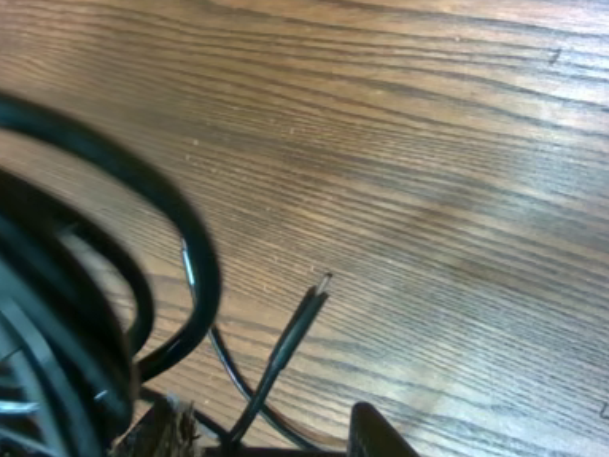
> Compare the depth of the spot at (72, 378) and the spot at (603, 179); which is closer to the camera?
spot at (72, 378)
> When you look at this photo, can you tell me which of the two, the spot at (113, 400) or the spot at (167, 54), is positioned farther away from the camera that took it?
spot at (167, 54)
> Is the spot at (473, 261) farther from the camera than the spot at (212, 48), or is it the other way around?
spot at (212, 48)
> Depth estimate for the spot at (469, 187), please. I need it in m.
0.219
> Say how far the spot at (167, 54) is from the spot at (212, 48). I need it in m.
0.034
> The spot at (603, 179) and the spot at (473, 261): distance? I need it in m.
0.058
